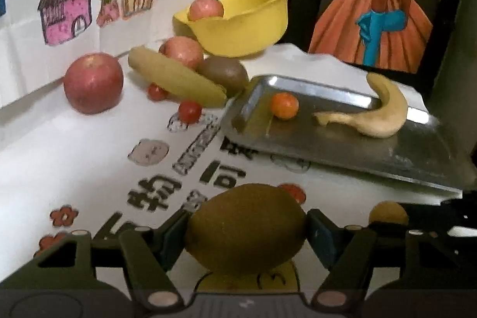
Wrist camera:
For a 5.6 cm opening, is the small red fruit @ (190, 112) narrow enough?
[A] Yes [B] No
A
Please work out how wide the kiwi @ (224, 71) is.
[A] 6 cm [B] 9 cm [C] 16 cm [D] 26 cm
A
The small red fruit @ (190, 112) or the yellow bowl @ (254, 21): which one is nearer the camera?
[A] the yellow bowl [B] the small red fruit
B
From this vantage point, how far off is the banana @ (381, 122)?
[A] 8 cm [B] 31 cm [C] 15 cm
B
